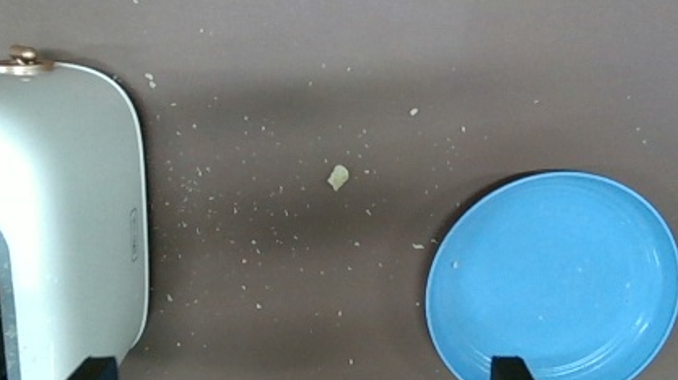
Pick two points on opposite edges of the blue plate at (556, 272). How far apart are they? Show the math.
True span ≈ 19.5 cm
Opposite edges: (432, 265), (677, 310)
Apparent span = √((677 - 432)² + (310 - 265)²) = 249 px
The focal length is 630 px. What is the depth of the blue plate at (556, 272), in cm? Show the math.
Distance = focal length · true span / apparent span = 630 · 19.5 / 249 = 49.3 cm
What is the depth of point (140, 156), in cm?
45.4
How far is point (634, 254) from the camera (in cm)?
48.9
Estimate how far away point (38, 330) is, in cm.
32.4
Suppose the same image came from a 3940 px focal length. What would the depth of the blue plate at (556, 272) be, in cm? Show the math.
Distance = focal length · true span / apparent span = 3940 · 19.5 / 249 = 308.6 cm
